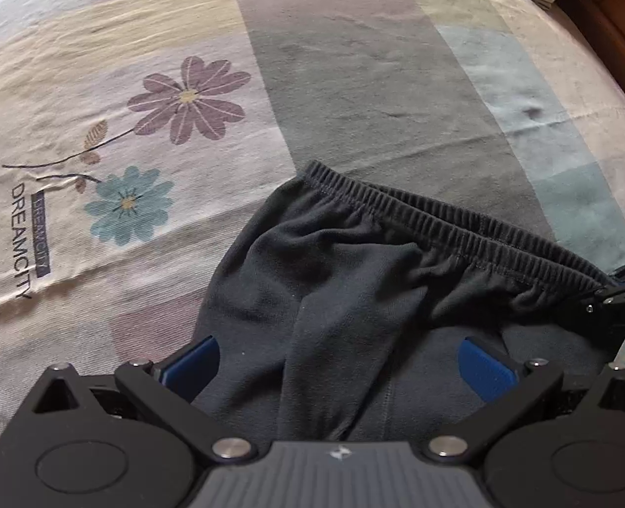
farther from camera: the spot at 545,126 than the spot at 106,57? Write 1 for yes and 0 for no.
Answer: 1
Which is nearer in depth, the spot at 184,270 or the spot at 65,390? Use a full sentence.
Answer: Measured from the camera, the closer of the spot at 184,270 and the spot at 65,390 is the spot at 65,390.
Which object has the greater depth, the spot at 87,357 or the spot at 552,387? Use a full sentence.
Answer: Of the spot at 87,357 and the spot at 552,387, the one sitting further away is the spot at 87,357.
From the camera, how far is the spot at 122,290? (in cm) Use a full sentence.
Answer: From the viewpoint of this photo, the spot at 122,290 is 24.1 centimetres away.
Q: distance between the spot at 122,290 and the spot at 184,270? (in cm) Use a full sentence.
Answer: The 3D distance between the spot at 122,290 and the spot at 184,270 comes to 4.9 centimetres.
Between the spot at 552,387 and the spot at 65,390, what's the distance? (in cm) Use a full sentence.
Answer: The spot at 552,387 and the spot at 65,390 are 12.4 centimetres apart.
